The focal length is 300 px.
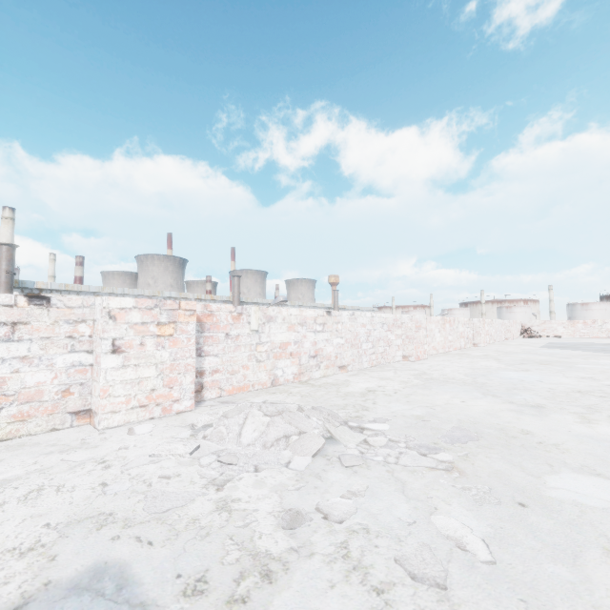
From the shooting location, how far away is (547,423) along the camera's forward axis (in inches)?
73.6

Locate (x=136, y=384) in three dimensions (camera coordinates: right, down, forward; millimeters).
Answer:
(-1084, 513, 1965)

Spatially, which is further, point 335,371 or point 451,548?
point 335,371

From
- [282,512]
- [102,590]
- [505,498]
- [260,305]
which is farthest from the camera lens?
[260,305]

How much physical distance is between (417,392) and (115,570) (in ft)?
8.28

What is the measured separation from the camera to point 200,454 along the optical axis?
1438 millimetres

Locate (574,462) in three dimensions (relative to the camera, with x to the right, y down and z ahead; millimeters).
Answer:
(1181, 692, 1338)

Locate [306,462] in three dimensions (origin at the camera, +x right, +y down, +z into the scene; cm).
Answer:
(1, 69, 133)

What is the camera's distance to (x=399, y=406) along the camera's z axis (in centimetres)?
230

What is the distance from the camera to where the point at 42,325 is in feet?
5.88

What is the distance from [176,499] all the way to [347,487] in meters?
0.62

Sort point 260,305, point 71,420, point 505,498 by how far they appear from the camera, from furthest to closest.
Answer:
point 260,305 > point 71,420 > point 505,498

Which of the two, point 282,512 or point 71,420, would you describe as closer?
point 282,512

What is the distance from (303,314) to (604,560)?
9.34 feet

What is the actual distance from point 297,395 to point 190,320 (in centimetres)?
114

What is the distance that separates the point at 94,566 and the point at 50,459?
91 cm

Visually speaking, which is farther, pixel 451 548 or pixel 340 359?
pixel 340 359

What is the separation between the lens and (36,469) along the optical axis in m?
1.32

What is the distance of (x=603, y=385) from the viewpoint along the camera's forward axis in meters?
3.01

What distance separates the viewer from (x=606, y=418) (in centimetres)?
195

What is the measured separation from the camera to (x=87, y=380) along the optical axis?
194 centimetres

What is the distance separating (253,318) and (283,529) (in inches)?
84.1

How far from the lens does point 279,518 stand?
969 mm
